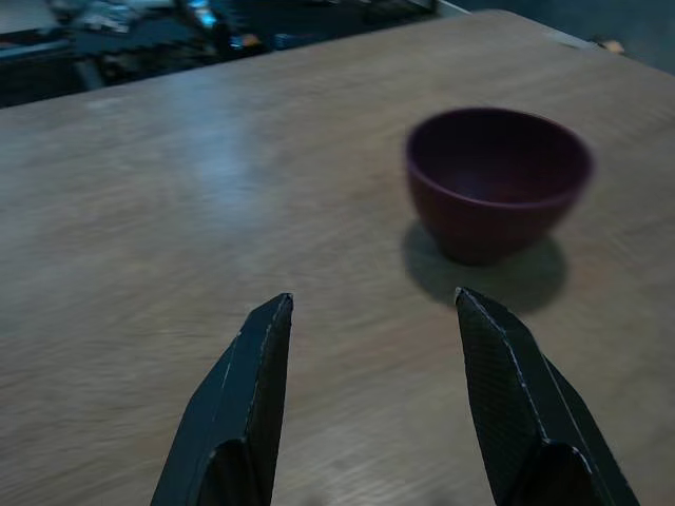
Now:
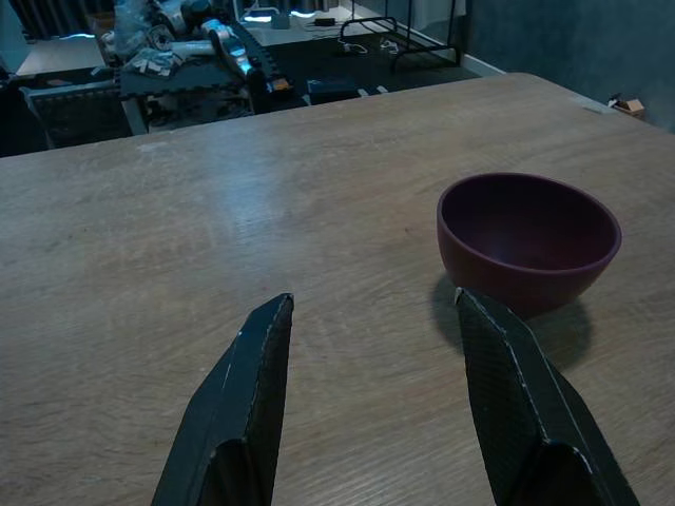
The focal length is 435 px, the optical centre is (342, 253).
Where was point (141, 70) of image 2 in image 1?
[95, 27]
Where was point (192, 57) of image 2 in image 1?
[150, 11]
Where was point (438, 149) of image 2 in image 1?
[408, 92]
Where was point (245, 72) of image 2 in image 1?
[209, 25]
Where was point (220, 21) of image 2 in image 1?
out of view
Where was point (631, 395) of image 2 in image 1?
[605, 330]
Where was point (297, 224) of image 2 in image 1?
[262, 176]
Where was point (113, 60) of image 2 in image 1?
[64, 17]
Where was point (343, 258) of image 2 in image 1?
[310, 209]
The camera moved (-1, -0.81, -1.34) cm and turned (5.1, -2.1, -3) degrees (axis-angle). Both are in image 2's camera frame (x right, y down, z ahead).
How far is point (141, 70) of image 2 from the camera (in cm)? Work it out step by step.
Match in image 1: (95, 27)
Lens distortion: small
Without the rotation = (95, 27) rotated by (-5.1, 2.1, 3) degrees = (136, 67)
Disparity in x = 136 - 141 = -5 px, too small to triangulate
Estimated depth ≈ 144.5 cm
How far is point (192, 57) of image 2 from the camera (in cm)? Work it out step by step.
Match in image 1: (150, 11)
Lens distortion: small
Without the rotation = (150, 11) rotated by (-5.1, 2.1, 3) degrees = (188, 54)
Disparity in x = 188 - 192 = -4 px, too small to triangulate
Estimated depth ≈ 152.9 cm
